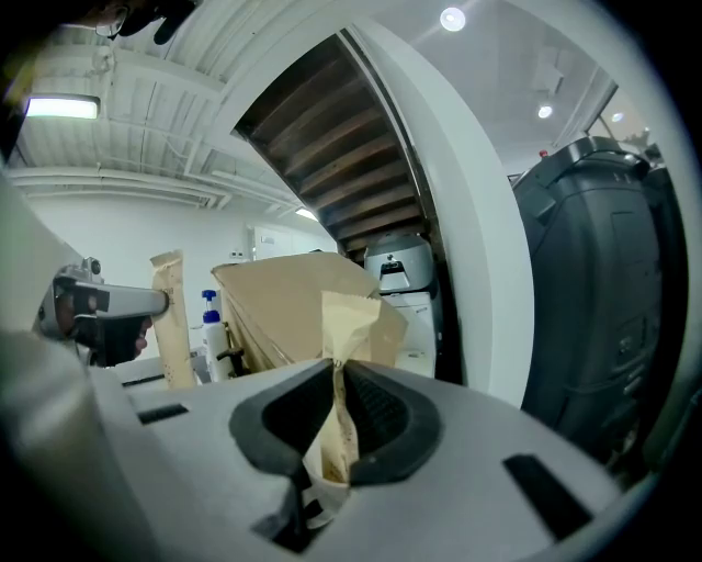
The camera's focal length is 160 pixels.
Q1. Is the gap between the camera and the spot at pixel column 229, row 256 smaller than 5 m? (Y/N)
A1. Y

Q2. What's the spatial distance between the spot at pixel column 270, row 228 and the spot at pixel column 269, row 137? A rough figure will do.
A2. approx. 1.7 m

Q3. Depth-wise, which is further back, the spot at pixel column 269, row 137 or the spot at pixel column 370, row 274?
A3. the spot at pixel column 269, row 137

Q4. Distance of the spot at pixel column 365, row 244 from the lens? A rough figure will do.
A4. approx. 2.3 m

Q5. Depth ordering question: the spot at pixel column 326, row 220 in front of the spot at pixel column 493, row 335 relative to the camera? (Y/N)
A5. N

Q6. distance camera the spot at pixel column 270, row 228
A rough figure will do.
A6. approx. 2.8 m

